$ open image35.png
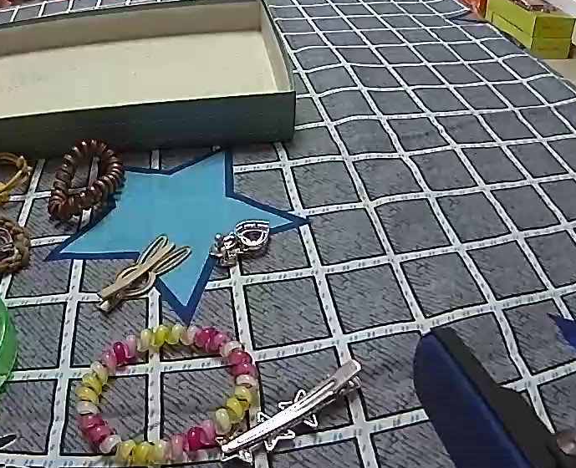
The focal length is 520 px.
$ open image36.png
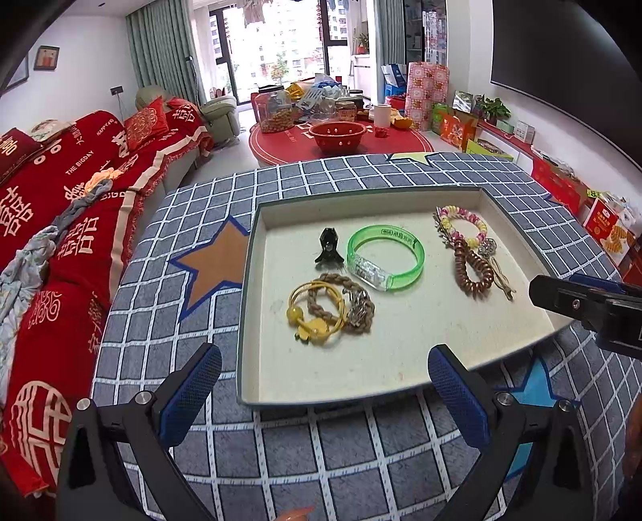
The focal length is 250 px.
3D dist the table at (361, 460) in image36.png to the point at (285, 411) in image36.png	0.064 m
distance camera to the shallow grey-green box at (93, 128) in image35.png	0.304 m
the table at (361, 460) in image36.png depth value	0.128 m
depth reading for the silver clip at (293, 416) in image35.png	0.186 m
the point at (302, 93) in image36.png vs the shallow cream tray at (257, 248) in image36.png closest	the shallow cream tray at (257, 248) in image36.png
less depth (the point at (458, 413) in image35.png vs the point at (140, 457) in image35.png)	the point at (458, 413) in image35.png
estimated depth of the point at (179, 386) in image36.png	0.069 m
